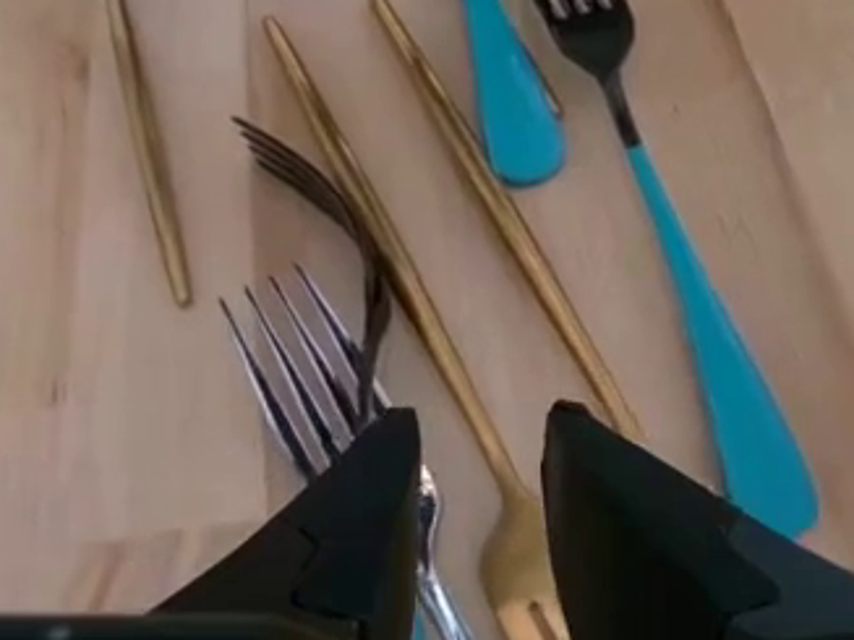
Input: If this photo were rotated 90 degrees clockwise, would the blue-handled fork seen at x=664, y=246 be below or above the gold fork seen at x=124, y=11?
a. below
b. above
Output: a.
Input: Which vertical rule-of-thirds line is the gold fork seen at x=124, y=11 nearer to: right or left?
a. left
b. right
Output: a.
